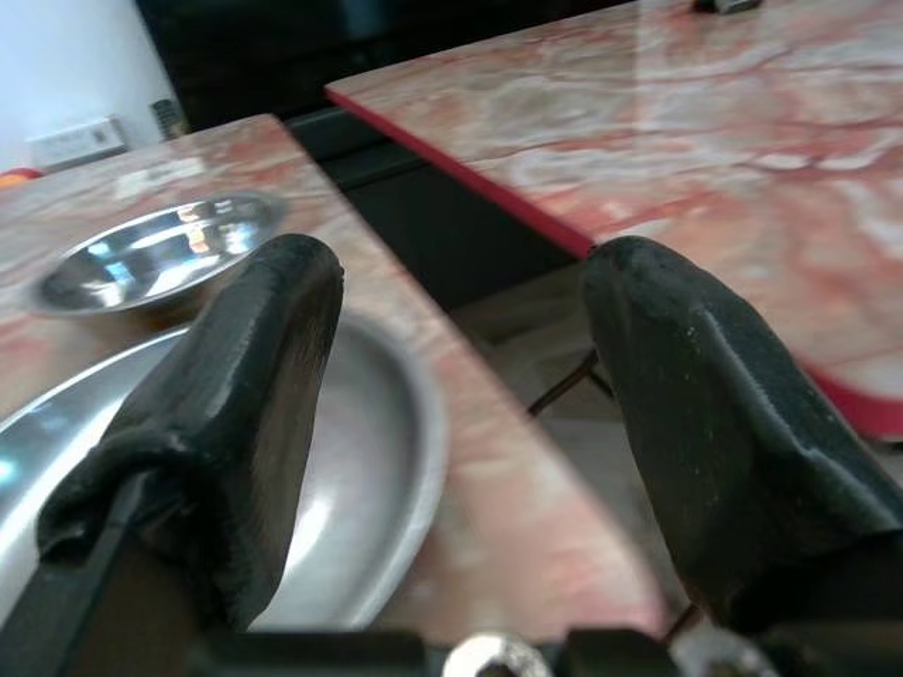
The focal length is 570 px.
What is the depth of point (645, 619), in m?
0.148
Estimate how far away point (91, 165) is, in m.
0.754
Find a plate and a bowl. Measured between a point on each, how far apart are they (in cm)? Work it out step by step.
Plate: at (353, 439), depth: about 21.9 cm
Bowl: at (157, 254), depth: about 35.2 cm
Offset across the image: about 17.1 cm
Depth offset = 35.2 - 21.9 = 13.3 cm
Total distance = sqrt(offset across the image^2 + depth offset^2) = sqrt(17.1^2 + 13.3^2) = 21.7 cm
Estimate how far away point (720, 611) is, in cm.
6.8
